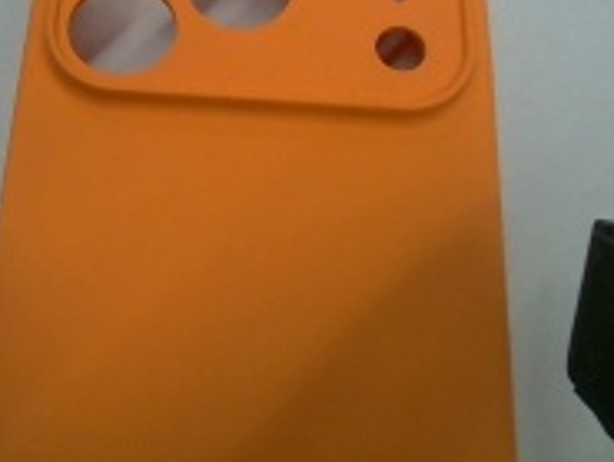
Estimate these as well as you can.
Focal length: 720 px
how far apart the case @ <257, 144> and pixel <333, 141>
1.2cm
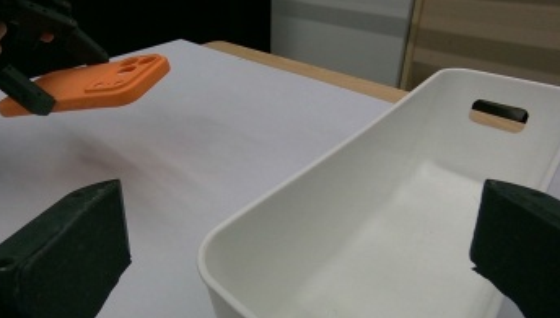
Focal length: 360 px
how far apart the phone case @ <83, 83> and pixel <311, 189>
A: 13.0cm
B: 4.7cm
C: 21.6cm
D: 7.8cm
C
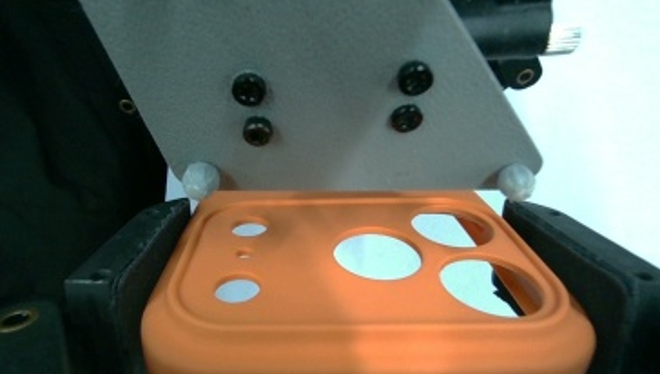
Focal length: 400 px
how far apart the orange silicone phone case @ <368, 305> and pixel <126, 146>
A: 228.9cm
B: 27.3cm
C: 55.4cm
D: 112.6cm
B
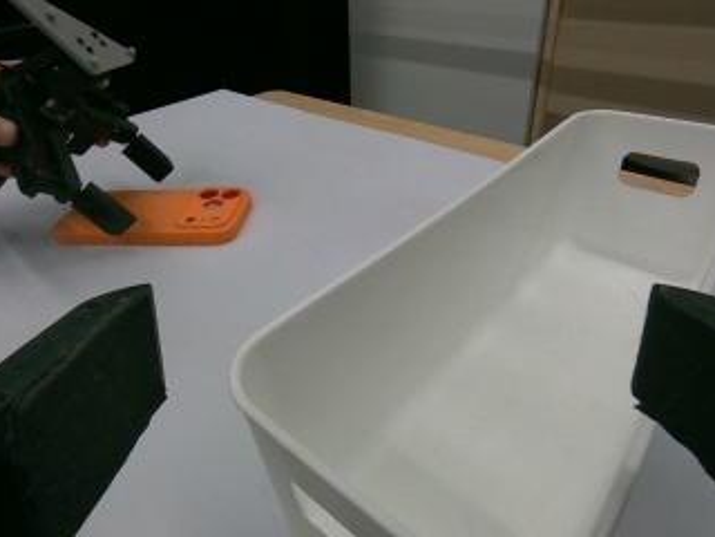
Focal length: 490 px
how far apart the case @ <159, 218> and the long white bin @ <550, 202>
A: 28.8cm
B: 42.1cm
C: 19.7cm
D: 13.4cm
A
